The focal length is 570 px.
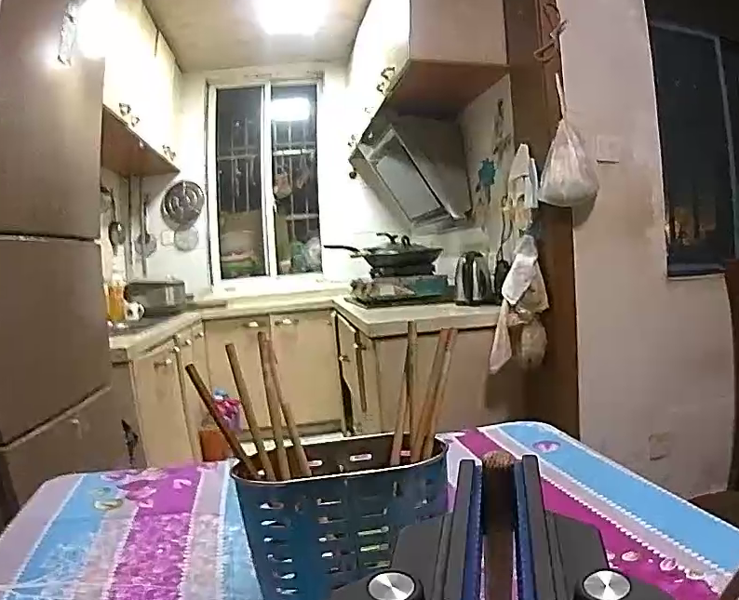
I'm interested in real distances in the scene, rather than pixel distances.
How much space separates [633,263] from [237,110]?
2878 mm

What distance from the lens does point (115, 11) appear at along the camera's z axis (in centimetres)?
195.1

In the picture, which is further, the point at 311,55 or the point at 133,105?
the point at 311,55

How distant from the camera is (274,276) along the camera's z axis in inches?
147.54

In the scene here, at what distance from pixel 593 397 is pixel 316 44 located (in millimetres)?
2665

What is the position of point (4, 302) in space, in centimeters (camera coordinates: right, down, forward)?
(-64.6, -0.3, 85.3)

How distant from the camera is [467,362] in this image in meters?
1.862

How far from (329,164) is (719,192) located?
254.1 centimetres

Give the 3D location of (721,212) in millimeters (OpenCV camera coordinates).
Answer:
(1260, -336, 1785)

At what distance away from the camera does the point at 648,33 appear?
1613 mm

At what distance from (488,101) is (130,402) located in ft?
5.581

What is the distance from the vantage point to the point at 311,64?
3614 mm

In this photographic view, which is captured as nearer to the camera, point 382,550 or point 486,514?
point 486,514

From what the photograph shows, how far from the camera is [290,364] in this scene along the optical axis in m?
3.230

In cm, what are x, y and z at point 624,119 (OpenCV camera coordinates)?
(77.8, -58.1, 161.2)

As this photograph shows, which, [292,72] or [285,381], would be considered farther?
[292,72]

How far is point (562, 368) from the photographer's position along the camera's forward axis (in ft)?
5.438

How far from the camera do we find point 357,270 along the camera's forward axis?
11.834 ft

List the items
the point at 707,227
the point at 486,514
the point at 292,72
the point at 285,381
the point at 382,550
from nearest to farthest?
the point at 486,514
the point at 382,550
the point at 707,227
the point at 285,381
the point at 292,72

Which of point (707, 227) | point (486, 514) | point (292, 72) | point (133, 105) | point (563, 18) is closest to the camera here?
point (486, 514)

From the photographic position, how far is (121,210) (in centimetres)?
325.0

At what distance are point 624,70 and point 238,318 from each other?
7.790ft

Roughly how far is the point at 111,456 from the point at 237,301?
215.2 cm
